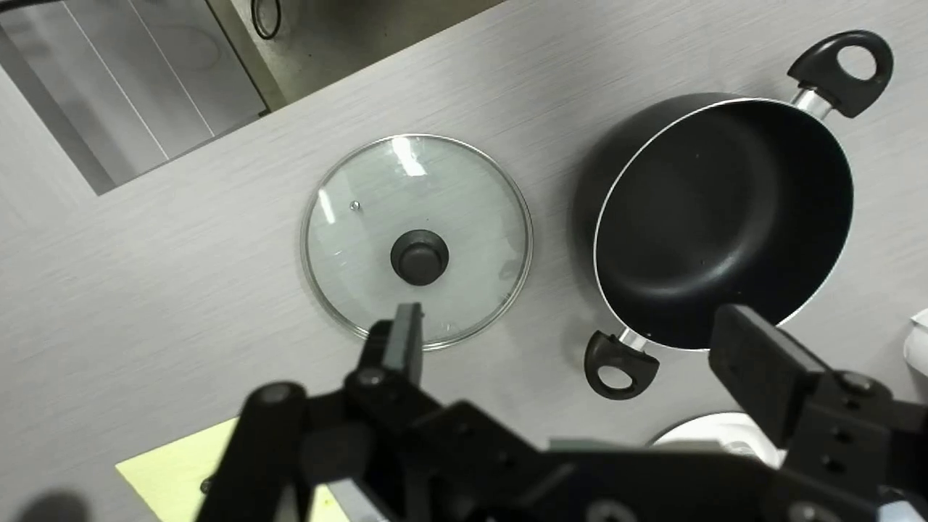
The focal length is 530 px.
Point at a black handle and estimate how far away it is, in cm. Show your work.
Position in the image: (823, 69)
Edge pixels: (820, 41), (876, 98)
Apparent size = √((876 − 820)² + (98 − 41)²) = 80 px
Real size ≈ 7.1 cm
Distance from the camera = focal length × real size / apparent size = 530 × 7.1 / 80 = 47.0 cm
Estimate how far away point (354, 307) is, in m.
0.606
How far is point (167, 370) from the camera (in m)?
0.621
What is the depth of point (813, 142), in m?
0.482
